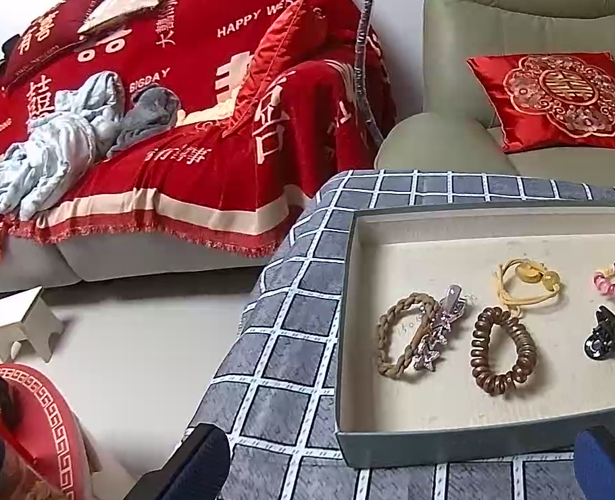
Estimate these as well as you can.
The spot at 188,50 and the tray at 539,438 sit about 161.9 centimeters from each other.
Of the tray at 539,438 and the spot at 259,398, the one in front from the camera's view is the tray at 539,438.
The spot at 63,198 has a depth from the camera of 111.2 centimeters.
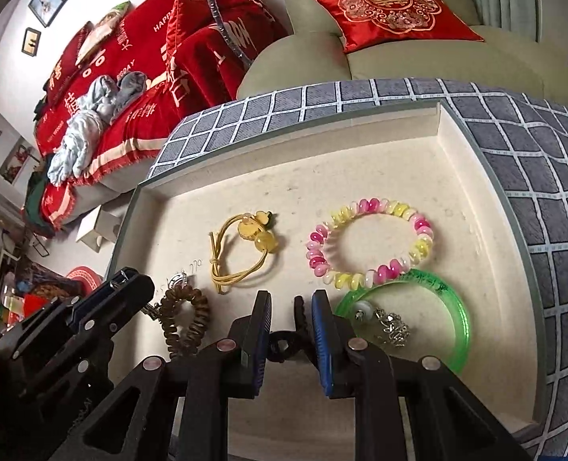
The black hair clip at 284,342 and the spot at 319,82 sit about 44.6 centimeters from each other.
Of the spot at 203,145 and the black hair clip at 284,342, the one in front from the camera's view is the black hair clip at 284,342.
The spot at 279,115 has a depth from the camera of 24.7 centimeters.
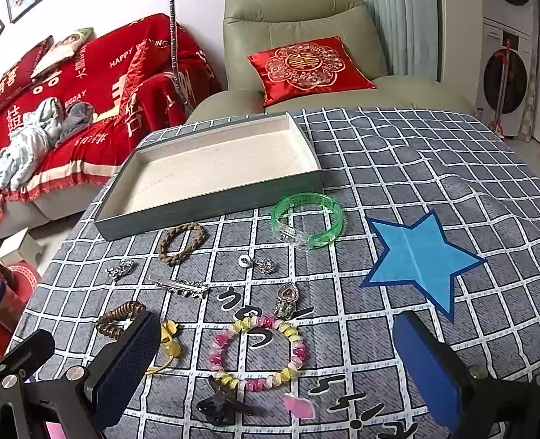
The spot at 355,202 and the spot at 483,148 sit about 30.5 centimeters from each other.
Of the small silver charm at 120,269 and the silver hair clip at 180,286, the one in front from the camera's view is the silver hair clip.
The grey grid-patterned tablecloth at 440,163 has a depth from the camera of 33.7 centimeters.
